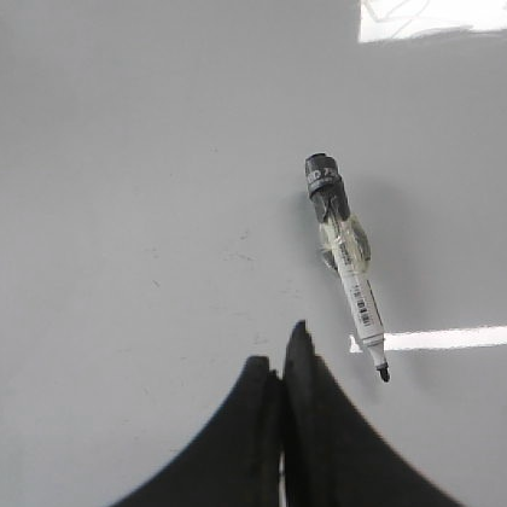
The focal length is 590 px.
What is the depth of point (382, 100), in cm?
38.4
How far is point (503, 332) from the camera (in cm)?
35.2
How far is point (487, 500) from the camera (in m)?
0.333
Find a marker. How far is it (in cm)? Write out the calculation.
Location: (343, 238)
Opposite edges: (323, 153), (369, 353)
Size in pixels = sqrt((369 - 323)**2 + (353 - 153)**2) = 205 px
Physical size ~ 11.9 cm
Depth = focal length * physical size / size in pixels = 590 * 11.9 / 205 = 34.2 cm
